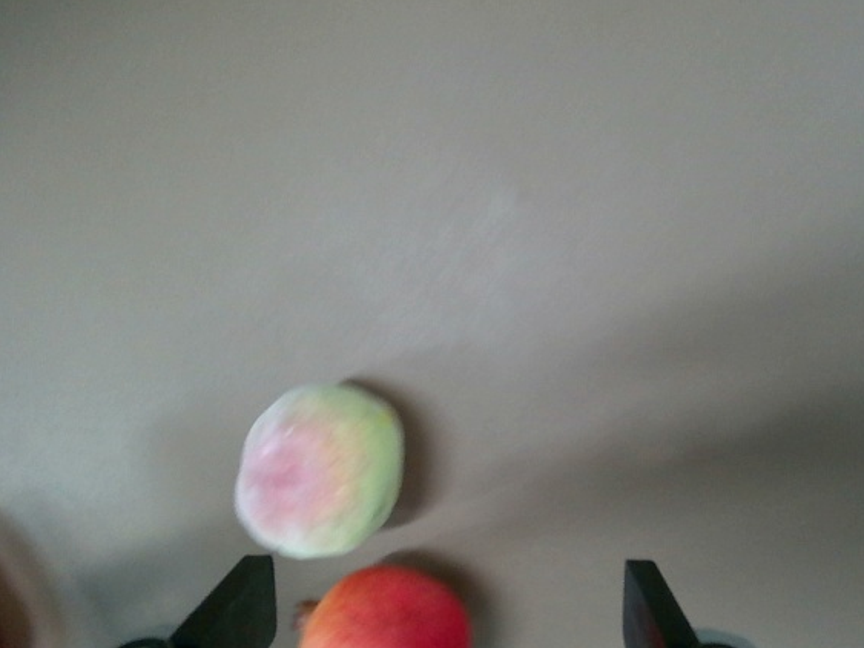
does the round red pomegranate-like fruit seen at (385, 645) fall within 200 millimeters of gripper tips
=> Yes
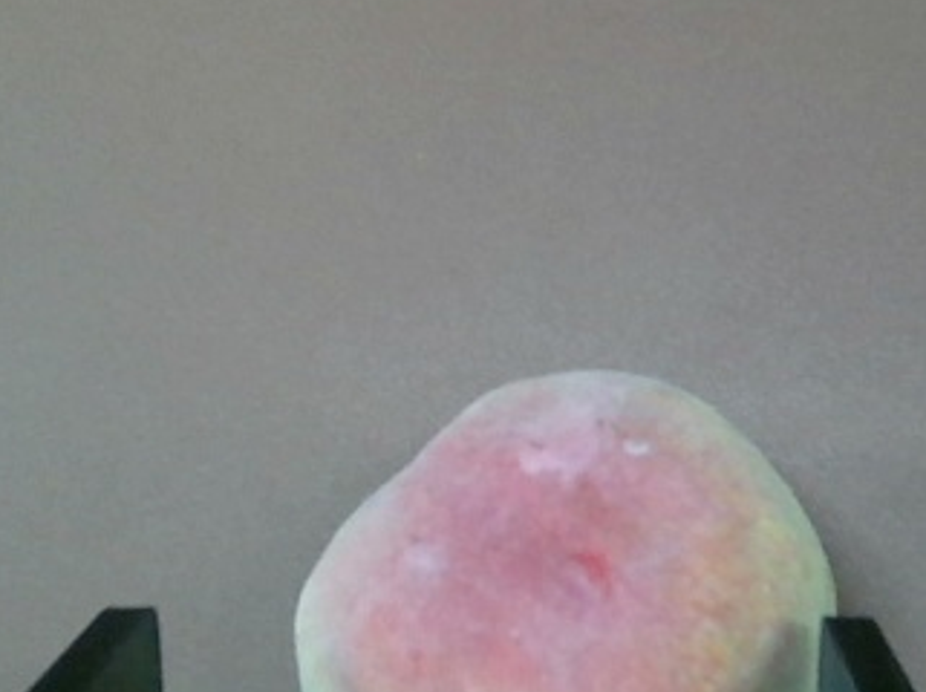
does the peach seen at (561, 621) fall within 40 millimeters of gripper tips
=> Yes
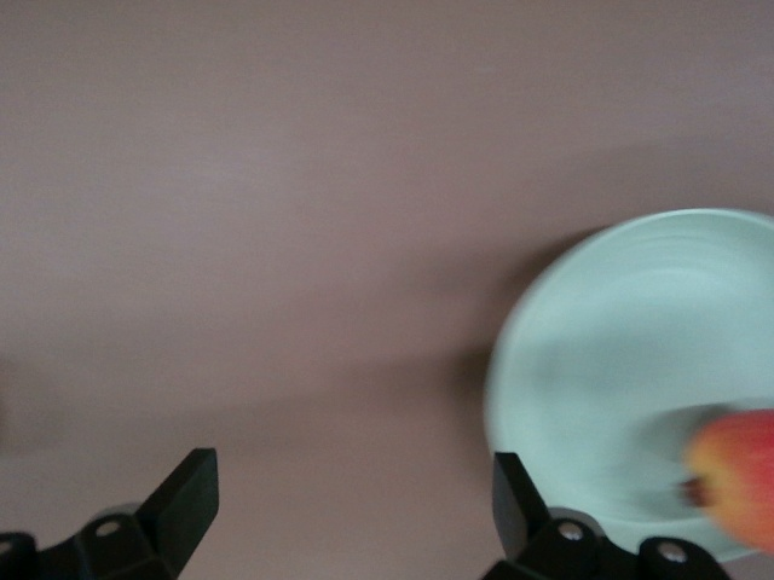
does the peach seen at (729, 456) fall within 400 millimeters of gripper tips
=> Yes
